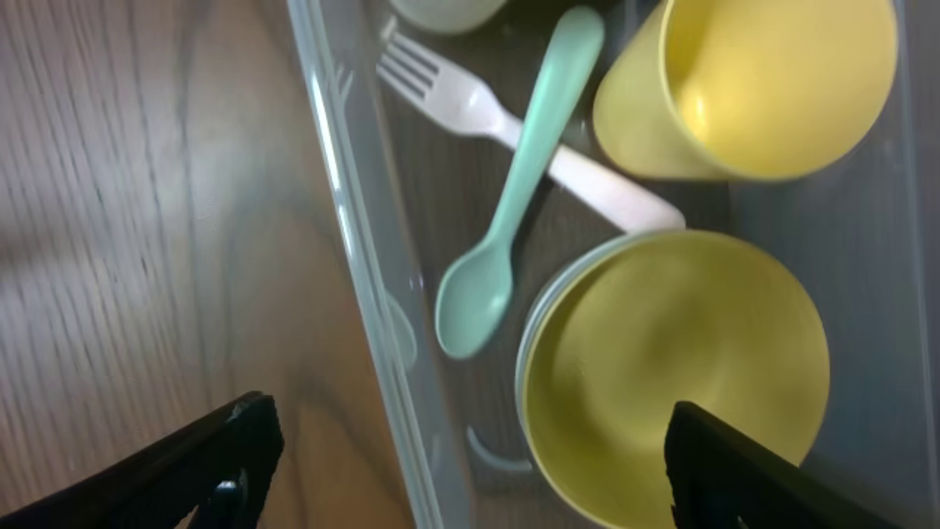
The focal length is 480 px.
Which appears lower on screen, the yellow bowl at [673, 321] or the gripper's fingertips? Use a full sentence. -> In the frame, the gripper's fingertips appear lower than the yellow bowl at [673, 321].
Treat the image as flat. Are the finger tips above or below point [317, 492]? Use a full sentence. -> In the image, the finger tips are above point [317, 492].
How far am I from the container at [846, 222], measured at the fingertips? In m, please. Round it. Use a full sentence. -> The separation between the fingertips and the container at [846, 222] measures 0.26 metres.
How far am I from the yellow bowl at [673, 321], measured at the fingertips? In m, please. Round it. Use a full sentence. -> The separation between the fingertips and the yellow bowl at [673, 321] measures 0.16 metres.
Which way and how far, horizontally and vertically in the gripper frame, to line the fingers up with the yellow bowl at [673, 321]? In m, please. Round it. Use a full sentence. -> It's 0.10 metres to the right and 0.04 metres down in the gripper's frame.
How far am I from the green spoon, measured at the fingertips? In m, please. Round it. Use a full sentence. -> The separation between the fingertips and the green spoon measures 0.14 metres.
